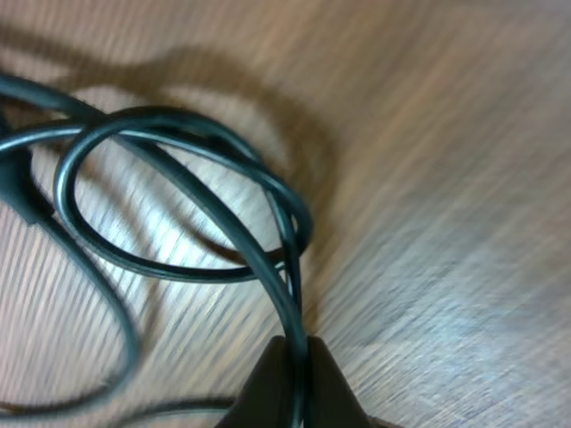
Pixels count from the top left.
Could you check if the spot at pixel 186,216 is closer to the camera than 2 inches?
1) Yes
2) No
2
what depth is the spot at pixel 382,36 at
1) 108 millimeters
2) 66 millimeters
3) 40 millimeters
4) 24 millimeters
2
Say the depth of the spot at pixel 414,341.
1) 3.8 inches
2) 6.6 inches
1
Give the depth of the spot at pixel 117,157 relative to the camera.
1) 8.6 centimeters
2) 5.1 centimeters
1
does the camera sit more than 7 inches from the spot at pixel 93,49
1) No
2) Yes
1
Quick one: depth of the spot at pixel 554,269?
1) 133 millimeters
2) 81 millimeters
2
